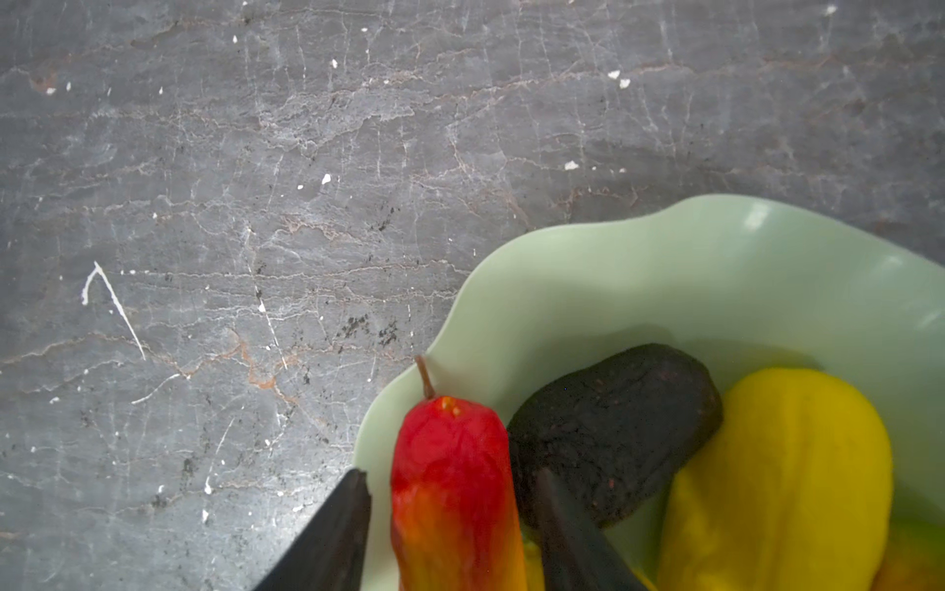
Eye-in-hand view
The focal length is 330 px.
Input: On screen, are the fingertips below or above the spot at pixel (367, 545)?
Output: above
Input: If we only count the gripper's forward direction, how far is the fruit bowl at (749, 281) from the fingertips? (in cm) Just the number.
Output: 4.1
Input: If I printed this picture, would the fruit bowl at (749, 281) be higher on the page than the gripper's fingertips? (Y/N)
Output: Y
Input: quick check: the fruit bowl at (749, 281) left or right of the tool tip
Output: right
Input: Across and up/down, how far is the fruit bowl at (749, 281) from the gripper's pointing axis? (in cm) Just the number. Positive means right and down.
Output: (10.3, -3.9)
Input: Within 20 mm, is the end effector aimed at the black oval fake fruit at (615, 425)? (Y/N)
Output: N
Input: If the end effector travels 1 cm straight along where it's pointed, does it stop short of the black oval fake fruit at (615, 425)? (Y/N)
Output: Y
